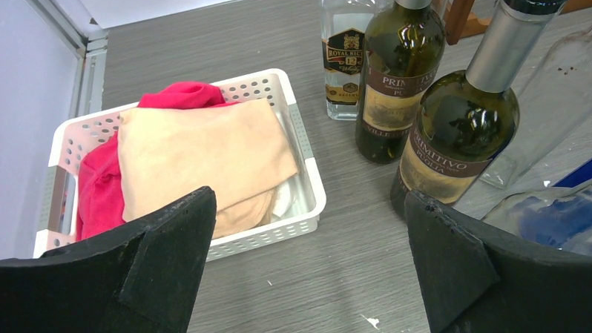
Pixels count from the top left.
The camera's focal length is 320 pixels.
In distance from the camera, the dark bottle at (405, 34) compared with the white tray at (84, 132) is closer.
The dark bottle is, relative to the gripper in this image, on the right.
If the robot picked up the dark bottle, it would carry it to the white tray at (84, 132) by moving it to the left in the frame.
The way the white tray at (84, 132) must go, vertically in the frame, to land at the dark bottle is up.
